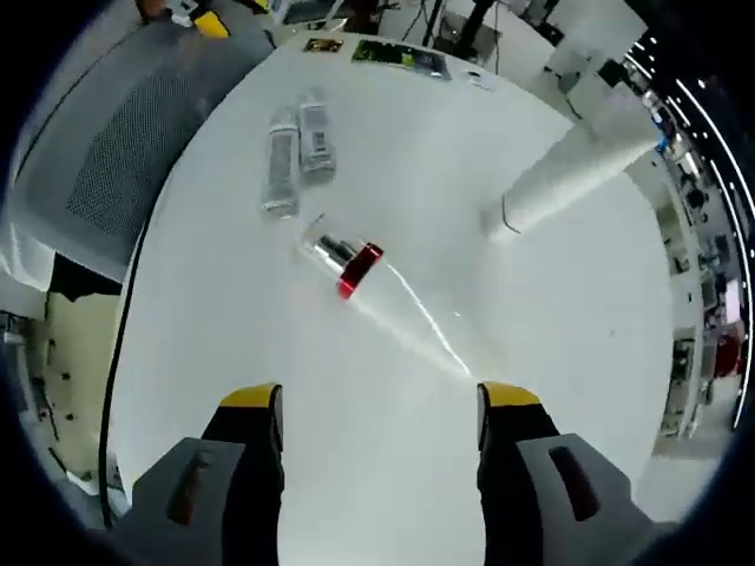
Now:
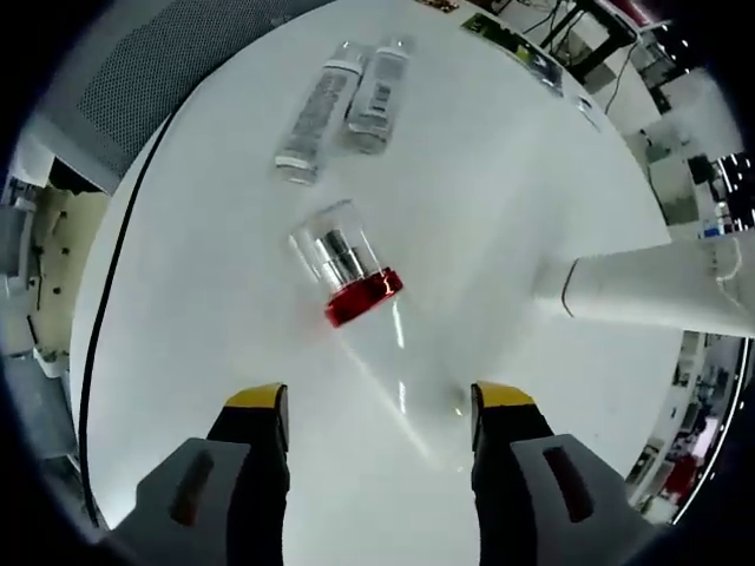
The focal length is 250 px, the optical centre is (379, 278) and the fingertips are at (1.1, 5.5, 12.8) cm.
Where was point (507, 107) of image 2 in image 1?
[412, 109]
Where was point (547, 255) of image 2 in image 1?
[485, 203]
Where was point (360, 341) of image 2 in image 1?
[370, 298]
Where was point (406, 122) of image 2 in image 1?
[343, 150]
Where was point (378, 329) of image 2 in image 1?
[382, 284]
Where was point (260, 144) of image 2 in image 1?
[242, 201]
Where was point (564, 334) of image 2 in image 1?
[524, 251]
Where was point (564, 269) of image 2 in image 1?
[499, 204]
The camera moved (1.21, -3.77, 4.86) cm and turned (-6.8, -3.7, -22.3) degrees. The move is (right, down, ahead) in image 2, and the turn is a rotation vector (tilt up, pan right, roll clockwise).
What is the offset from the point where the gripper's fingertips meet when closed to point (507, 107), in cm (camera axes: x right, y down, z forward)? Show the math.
In image 1: (412, 109)
Lens distortion: too large to triangulate
Depth: about 17.6 cm
Right of the camera: about 12.4 cm
Down from the camera: about -16.5 cm
Offset = (right, down, depth) - fingertips = (12.4, -16.5, 17.6) - (1.1, 5.5, 12.8) = (11.3, -22.0, 4.8) cm
Between the fingers? no
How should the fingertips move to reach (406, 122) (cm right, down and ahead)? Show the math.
In image 1: (343, 150)
Lens distortion: too large to triangulate
Depth: about 15.8 cm
Right of the camera: about 2.0 cm
Down from the camera: about -11.6 cm
Offset = (right, down, depth) - fingertips = (2.0, -11.6, 15.8) - (1.1, 5.5, 12.8) = (0.9, -17.1, 3.0) cm
Between the fingers? no
